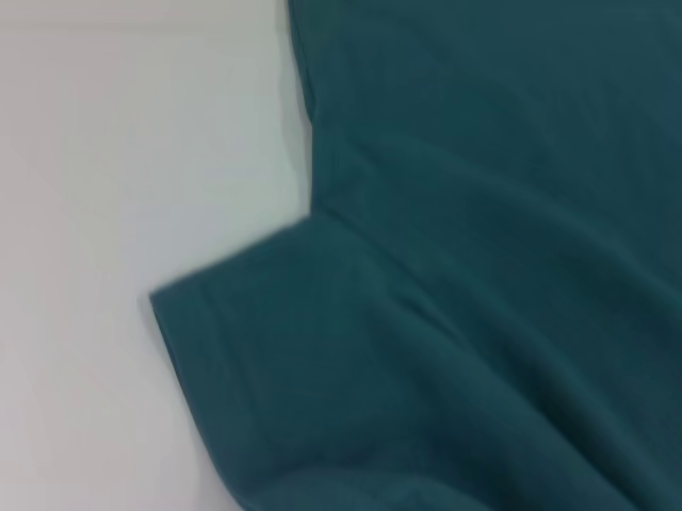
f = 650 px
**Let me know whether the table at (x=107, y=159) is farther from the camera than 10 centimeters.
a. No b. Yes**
b

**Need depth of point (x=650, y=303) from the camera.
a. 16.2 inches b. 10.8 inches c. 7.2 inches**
b

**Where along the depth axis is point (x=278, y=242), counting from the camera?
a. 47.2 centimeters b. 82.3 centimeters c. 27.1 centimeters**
c

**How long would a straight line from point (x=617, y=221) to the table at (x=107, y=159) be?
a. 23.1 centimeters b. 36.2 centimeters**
a

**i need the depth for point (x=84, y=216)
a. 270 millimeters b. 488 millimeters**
a

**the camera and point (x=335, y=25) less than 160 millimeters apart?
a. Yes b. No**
b

